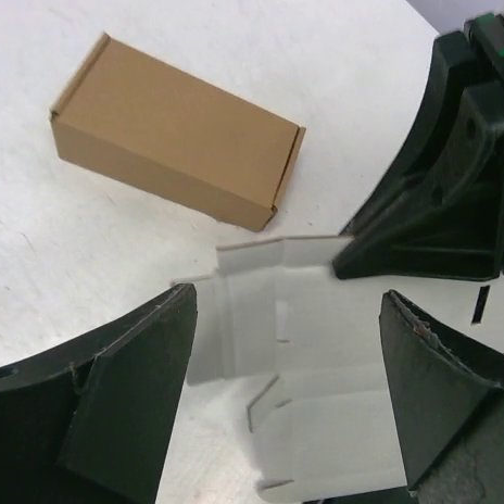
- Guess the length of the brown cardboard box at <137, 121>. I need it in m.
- 0.181 m.
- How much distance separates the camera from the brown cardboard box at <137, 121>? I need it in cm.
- 32.8 cm.
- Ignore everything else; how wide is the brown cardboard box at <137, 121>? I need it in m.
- 0.103 m.
